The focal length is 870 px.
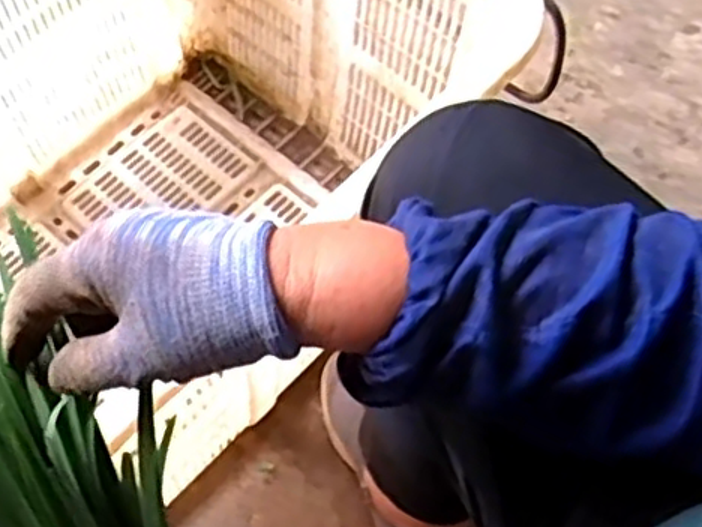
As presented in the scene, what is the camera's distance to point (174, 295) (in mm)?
351

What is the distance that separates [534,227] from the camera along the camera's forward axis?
0.391m

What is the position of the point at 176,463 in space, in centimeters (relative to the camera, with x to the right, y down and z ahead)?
(-17.8, 20.1, 85.8)

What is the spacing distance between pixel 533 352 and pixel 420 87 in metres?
0.545

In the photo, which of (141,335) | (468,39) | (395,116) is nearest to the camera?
(141,335)

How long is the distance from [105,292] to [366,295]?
10.9cm

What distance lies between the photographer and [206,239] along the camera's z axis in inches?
14.40

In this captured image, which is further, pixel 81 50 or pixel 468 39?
pixel 81 50

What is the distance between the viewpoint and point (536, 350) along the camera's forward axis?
1.216 ft

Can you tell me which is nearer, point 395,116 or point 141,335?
point 141,335

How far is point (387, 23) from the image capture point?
84.7 centimetres

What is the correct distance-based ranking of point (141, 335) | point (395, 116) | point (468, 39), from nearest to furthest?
point (141, 335) < point (468, 39) < point (395, 116)

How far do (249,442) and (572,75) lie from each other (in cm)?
61.9

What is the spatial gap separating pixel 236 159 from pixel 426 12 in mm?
327

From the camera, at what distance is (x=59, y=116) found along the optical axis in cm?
100.1

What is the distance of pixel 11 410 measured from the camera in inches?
15.39

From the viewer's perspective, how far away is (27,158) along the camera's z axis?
990 mm

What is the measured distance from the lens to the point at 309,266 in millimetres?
365

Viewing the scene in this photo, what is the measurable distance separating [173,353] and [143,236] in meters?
0.051

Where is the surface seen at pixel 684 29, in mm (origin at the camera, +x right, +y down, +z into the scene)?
(427, -304, 1185)

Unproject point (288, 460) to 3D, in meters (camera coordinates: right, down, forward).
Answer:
(-0.066, 0.200, 0.879)

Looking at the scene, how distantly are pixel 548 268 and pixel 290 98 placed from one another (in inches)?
28.48
